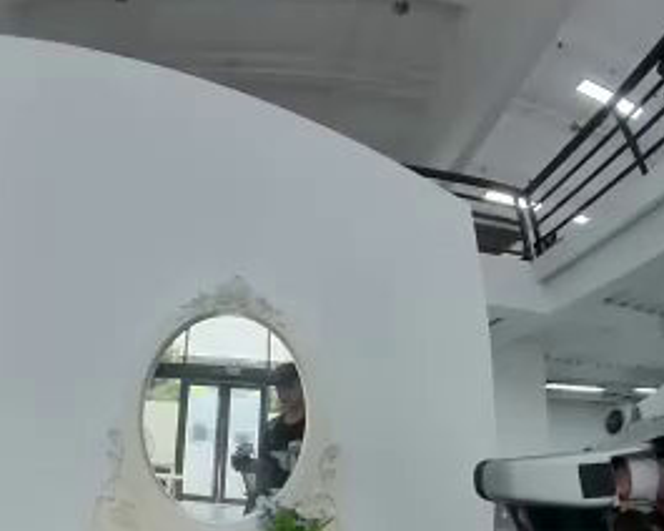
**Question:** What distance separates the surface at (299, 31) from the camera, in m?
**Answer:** 4.92 m

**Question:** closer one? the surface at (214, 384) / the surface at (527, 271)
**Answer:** The surface at (214, 384)

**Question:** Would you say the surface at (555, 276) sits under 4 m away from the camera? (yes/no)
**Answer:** Yes

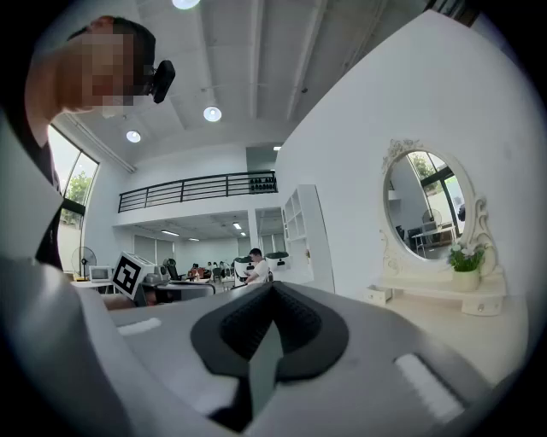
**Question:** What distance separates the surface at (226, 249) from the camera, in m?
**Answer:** 6.13 m

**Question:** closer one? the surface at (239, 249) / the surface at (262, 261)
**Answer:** The surface at (262, 261)

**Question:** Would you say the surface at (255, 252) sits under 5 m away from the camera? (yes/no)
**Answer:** Yes

